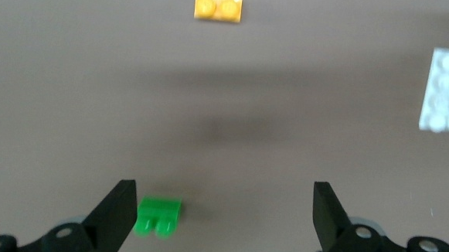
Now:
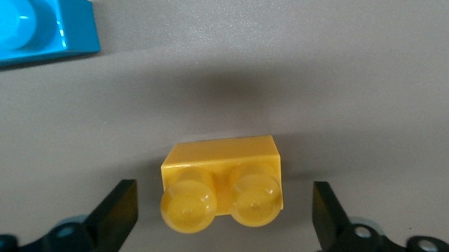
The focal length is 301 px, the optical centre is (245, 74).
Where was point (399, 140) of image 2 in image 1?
[298, 13]
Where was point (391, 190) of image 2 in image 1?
[290, 35]
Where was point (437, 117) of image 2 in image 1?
[316, 6]
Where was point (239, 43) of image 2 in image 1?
out of view
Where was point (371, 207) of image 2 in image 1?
[280, 41]
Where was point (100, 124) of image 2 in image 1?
out of view
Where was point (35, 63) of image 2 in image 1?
out of view
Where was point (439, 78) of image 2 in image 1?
out of view
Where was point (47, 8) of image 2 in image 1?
out of view
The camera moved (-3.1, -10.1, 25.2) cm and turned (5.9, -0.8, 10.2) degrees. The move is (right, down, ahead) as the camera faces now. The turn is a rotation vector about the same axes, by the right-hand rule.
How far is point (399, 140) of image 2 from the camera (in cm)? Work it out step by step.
Match in image 1: (298, 13)
Lens distortion: small
Corrected for the turn = (298, 13) rotated by (-5.9, 0.8, -10.2) degrees = (293, 36)
Parallax in x = 293 - 399 = -106 px
Pixels from centre = 293 - 245 = 48 px
Depth = (focal length · move right - pixels from centre · move ahead) / parallax = (301 · (-3.1) - 48 · 25.2) / (-106) = (-933.1 - 1209.6) / (-106) = -2142.7 / (-106) = 20.2 cm
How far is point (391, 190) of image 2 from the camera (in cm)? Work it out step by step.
Match in image 1: (290, 35)
Lens distortion: small
Corrected for the turn = (290, 35) rotated by (-5.9, 0.8, -10.2) degrees = (289, 58)
Parallax in y = 58 - 190 = -132 px
Pixels from centre = 58 - 74 = -16 px
Depth = (focal length · move down - pixels from centre · move ahead) / parallax = (301 · (-10.1) - (-16) · 25.2) / (-132) = (-3040.1 - (-403.2)) / (-132) = -2636.9 / (-132) = 20.0 cm
